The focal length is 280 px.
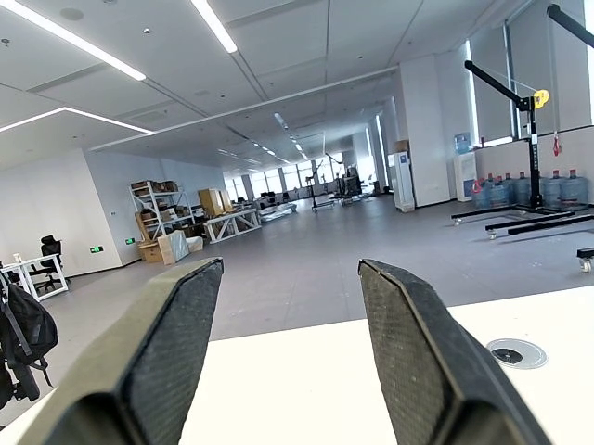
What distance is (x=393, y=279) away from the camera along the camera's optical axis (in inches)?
3.04

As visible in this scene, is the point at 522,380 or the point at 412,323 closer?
the point at 412,323

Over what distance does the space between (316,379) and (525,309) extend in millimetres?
306

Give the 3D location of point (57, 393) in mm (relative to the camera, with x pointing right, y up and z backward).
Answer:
(-49, -31, -57)

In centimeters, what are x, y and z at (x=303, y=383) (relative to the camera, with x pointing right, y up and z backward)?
(0.9, -17.0, -34.0)

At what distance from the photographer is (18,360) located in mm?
1143

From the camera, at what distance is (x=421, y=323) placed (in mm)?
64

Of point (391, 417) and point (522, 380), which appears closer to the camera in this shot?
point (391, 417)

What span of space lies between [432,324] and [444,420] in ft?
0.08

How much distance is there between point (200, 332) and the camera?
0.09 meters

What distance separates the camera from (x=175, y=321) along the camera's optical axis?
6.9cm

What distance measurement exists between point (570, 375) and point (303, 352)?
0.29 meters

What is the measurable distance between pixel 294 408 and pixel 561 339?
315 millimetres

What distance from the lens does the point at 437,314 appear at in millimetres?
66

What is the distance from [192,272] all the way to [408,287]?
57mm

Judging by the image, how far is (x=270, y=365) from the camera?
384 millimetres

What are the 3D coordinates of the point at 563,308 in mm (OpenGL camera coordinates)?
(355, -87, -372)

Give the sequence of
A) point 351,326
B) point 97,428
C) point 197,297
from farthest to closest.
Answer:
point 351,326 > point 197,297 > point 97,428

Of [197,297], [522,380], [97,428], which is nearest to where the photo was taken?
[97,428]

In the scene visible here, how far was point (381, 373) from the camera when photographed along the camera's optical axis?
72 mm

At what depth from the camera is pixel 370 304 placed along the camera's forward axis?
0.08 metres

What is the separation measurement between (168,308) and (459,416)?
7.3 centimetres
